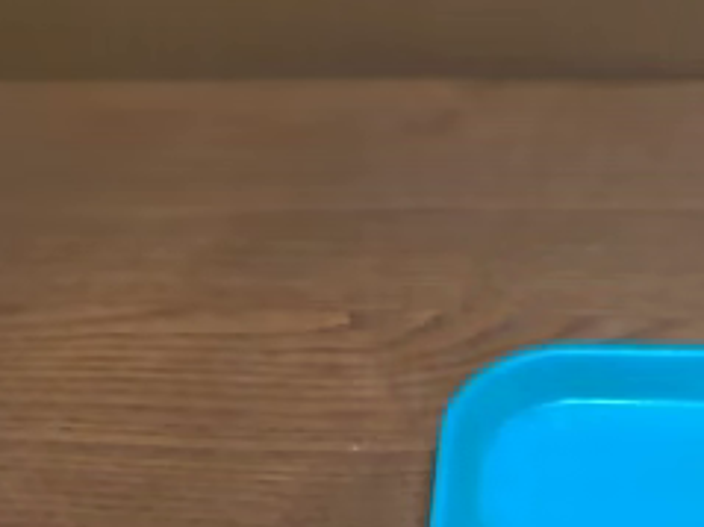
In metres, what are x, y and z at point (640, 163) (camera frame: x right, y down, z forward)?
(0.151, -0.052, 0.485)

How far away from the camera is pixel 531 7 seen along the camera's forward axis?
56.7 centimetres

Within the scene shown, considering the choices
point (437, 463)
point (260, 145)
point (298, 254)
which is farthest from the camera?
point (260, 145)

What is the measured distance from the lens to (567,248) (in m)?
0.429

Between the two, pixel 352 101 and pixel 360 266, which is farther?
pixel 352 101

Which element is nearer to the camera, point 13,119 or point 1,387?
point 1,387

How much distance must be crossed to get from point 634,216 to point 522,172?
0.070 meters

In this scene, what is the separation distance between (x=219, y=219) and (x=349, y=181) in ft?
0.231

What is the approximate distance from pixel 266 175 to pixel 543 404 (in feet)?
0.755

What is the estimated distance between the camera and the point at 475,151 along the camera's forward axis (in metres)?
0.515

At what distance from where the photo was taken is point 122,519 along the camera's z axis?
1.078ft

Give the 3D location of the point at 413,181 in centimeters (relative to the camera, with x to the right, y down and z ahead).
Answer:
(3.3, -4.3, 49.8)

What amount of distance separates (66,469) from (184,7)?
1.146 ft

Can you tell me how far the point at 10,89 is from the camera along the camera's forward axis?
0.656m

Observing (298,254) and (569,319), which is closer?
(569,319)

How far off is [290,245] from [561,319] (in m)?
0.139

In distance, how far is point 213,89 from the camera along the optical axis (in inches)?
24.43

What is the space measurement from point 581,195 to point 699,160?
0.236 ft

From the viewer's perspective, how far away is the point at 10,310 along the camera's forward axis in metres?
0.439

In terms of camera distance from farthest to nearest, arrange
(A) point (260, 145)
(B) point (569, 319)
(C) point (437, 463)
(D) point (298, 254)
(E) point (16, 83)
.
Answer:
1. (E) point (16, 83)
2. (A) point (260, 145)
3. (D) point (298, 254)
4. (B) point (569, 319)
5. (C) point (437, 463)

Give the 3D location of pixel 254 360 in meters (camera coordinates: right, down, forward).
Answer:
(-0.037, 0.038, 0.389)

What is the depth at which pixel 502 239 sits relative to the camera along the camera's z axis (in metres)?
0.440

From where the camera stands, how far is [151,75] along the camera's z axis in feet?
2.120
